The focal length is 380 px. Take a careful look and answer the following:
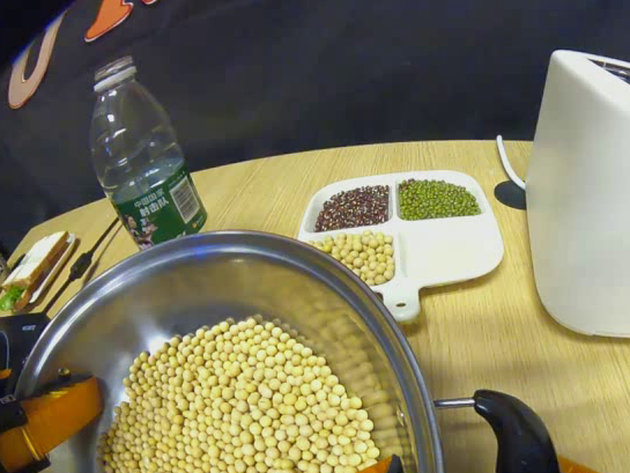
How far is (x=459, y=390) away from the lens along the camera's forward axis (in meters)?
0.169

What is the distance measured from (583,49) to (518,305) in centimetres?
44.6

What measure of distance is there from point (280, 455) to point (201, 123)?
554 mm

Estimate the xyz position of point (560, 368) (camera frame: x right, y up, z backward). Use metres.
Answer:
(0.133, -0.082, -0.159)

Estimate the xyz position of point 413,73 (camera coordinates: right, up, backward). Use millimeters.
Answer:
(109, 260, -461)

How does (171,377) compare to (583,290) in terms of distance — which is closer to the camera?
(583,290)

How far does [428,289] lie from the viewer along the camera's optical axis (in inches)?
9.37

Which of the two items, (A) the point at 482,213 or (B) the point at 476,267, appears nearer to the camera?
(B) the point at 476,267

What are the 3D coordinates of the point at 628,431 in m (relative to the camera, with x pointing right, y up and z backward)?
(0.152, -0.112, -0.111)

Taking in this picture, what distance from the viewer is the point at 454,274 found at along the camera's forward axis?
22.8cm

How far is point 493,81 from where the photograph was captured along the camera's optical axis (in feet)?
1.435

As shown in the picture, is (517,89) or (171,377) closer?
(171,377)

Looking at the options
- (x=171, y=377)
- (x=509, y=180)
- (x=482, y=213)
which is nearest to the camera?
(x=171, y=377)

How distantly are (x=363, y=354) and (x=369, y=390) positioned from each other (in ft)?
0.068

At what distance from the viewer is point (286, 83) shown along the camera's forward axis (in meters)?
0.507

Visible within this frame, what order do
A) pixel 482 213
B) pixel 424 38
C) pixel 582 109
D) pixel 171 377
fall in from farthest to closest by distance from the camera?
1. pixel 424 38
2. pixel 482 213
3. pixel 171 377
4. pixel 582 109

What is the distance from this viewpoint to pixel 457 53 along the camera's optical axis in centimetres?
42.7

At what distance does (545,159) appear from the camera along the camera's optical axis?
0.752 ft

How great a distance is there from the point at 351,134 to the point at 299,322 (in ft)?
1.354

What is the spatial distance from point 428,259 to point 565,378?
129 millimetres

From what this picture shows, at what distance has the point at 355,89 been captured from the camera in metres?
0.494

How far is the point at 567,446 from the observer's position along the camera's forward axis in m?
0.120

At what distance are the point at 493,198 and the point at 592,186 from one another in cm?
19.7
